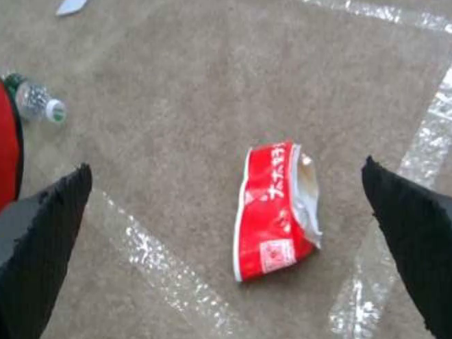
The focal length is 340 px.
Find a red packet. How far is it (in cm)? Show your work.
Location: (277, 233)
Opposite edges: (272, 144), (278, 268)
Span in the image = sqrt((278 - 272)^2 + (268 - 144)^2) = 124 px
Physical span ≈ 14.4 cm
Distance = focal length * physical span / span in the image = 340 * 14.4 / 124 = 39.5 cm
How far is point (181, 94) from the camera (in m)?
0.623
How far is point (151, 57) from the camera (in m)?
0.723
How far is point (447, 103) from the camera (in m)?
0.490
